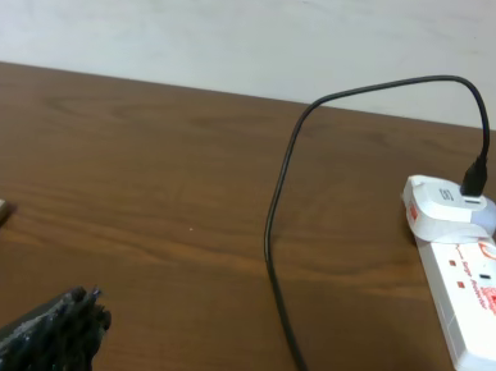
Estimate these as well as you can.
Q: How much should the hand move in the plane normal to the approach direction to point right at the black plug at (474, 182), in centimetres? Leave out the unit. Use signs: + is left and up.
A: -15.2, -8.6
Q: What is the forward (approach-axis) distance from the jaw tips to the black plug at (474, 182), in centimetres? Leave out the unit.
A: 23.6
